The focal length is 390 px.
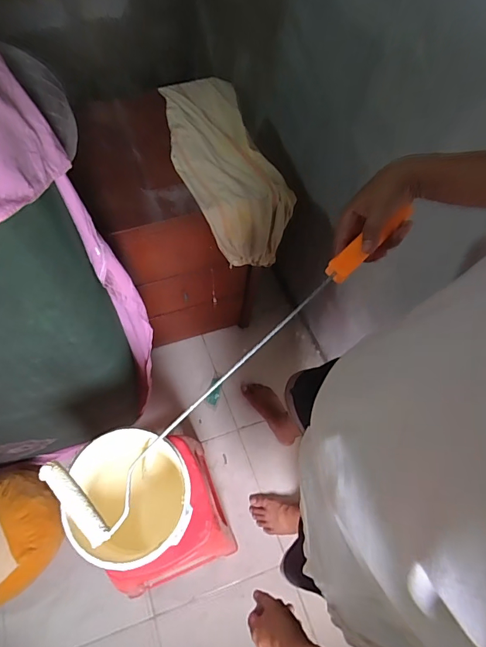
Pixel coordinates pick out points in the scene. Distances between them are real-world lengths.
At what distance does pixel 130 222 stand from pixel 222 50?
1.342 metres

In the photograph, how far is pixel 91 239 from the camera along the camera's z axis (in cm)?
55.4

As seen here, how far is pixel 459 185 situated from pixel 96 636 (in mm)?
1340

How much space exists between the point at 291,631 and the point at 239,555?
695 millimetres

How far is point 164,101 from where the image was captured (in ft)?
3.371

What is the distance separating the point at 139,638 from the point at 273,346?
0.953 m

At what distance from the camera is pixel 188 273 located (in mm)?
1084

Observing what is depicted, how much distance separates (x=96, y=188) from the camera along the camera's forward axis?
842mm

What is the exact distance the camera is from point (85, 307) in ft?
1.936

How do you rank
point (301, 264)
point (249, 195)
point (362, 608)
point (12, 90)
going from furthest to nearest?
point (301, 264)
point (249, 195)
point (362, 608)
point (12, 90)

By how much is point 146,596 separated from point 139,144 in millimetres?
1239

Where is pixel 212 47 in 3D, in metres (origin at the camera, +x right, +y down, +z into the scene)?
(-0.146, -1.260, 1.695)

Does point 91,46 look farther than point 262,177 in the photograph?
Yes

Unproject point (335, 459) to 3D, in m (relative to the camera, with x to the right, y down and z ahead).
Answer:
(0.084, 0.127, 0.390)

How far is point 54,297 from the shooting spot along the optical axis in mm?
492

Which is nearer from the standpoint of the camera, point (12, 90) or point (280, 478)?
point (12, 90)

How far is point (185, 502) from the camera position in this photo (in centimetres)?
65.6

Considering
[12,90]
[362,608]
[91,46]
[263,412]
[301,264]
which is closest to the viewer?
[12,90]

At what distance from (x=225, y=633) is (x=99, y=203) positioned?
118.2cm

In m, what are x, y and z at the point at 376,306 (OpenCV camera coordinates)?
(0.349, -0.055, 1.092)

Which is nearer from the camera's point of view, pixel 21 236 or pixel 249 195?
pixel 21 236

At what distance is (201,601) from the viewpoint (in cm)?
113.0

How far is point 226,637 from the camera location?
1107 millimetres
